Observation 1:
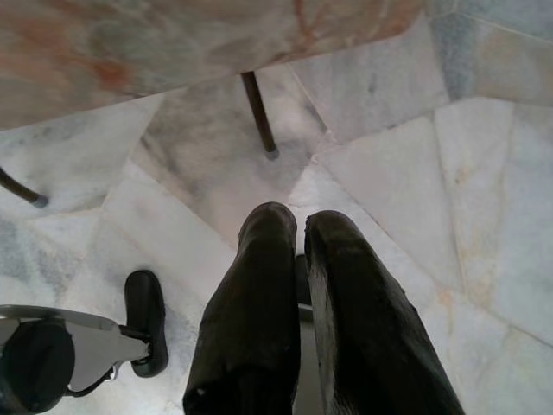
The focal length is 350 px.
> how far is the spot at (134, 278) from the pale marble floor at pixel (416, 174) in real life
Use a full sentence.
The straight-line distance between the pale marble floor at pixel (416, 174) and the spot at (134, 278) is 561 mm.
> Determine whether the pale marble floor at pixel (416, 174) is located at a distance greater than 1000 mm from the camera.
No.
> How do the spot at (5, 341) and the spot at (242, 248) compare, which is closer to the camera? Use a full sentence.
Measured from the camera, the closer of the spot at (5, 341) and the spot at (242, 248) is the spot at (242, 248).
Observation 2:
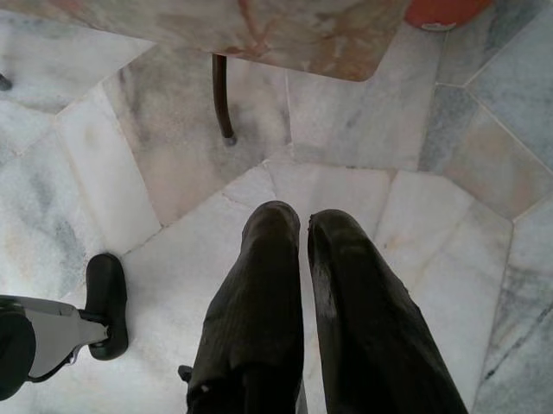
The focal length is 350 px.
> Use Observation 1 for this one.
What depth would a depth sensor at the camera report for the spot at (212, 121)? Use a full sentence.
The camera is separated from the spot at (212, 121) by 673 mm.
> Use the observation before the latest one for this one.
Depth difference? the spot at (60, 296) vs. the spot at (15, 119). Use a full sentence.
Along the viewing axis, the spot at (60, 296) lies beyond the spot at (15, 119) by 268 mm.
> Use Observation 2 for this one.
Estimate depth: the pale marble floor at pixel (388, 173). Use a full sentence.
Judging by eye, the pale marble floor at pixel (388, 173) is 650 mm from the camera.
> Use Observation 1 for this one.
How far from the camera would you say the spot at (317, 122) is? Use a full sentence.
The distance between the camera and the spot at (317, 122) comes out to 664 mm.
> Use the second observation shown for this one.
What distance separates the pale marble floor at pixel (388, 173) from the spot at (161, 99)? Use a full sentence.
Between the pale marble floor at pixel (388, 173) and the spot at (161, 99), the distance is 453 mm.
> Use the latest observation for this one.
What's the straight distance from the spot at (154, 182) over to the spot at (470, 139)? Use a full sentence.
The real-world distance between the spot at (154, 182) and the spot at (470, 139) is approximately 595 mm.
